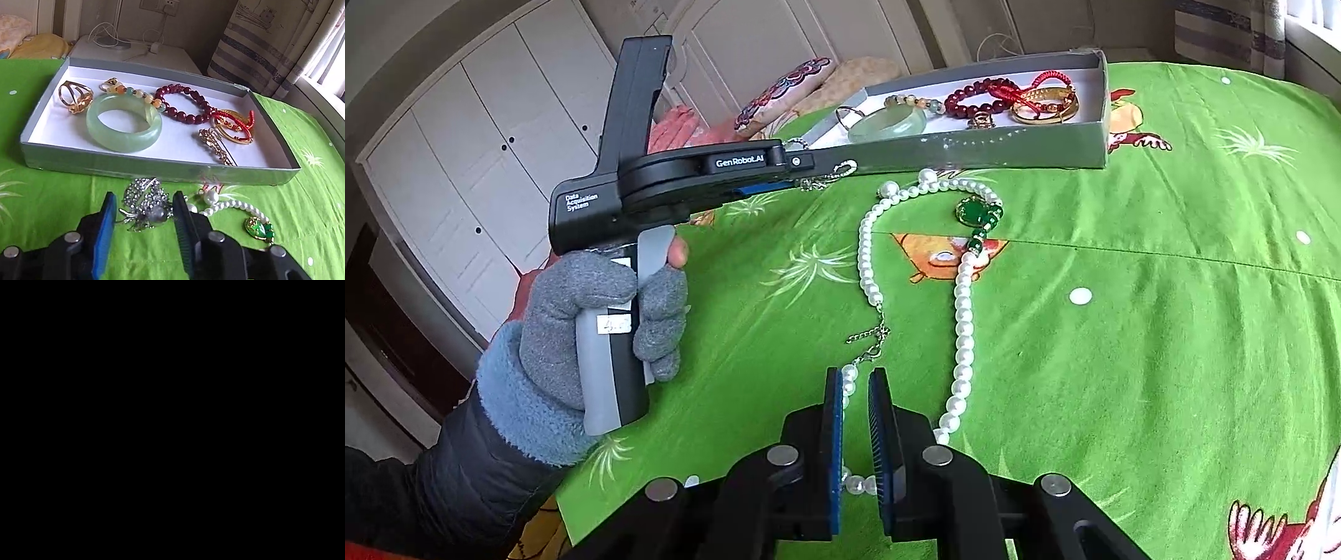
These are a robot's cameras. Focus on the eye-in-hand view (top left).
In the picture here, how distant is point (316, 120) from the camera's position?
1.507ft

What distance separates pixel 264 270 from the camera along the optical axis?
0.218 feet

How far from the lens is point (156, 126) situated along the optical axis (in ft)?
0.67

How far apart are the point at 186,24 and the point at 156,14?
15.7 cm

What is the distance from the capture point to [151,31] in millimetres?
892

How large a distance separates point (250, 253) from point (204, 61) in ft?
3.59

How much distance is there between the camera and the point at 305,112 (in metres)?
0.46

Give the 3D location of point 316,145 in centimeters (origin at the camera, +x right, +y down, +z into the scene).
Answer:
(29.9, 0.8, 35.5)

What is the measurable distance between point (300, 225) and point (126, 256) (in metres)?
0.20

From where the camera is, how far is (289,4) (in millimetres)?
545

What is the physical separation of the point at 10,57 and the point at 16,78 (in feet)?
1.75

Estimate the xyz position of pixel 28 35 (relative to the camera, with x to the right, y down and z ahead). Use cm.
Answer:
(-61.6, -48.2, 67.7)

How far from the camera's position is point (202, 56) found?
103.0 centimetres

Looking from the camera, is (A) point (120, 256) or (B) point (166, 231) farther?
(B) point (166, 231)

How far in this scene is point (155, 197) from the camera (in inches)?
4.52

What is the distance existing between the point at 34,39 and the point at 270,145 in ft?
2.95

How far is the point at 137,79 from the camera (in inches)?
11.14

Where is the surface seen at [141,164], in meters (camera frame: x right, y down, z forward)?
(-0.023, 0.019, 0.157)

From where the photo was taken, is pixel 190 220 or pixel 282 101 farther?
pixel 282 101

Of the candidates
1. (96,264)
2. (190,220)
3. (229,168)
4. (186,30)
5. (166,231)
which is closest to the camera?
(96,264)

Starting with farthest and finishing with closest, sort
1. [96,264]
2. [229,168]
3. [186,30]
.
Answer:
[186,30] → [229,168] → [96,264]

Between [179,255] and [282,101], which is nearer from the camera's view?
[179,255]

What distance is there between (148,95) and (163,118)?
39 mm
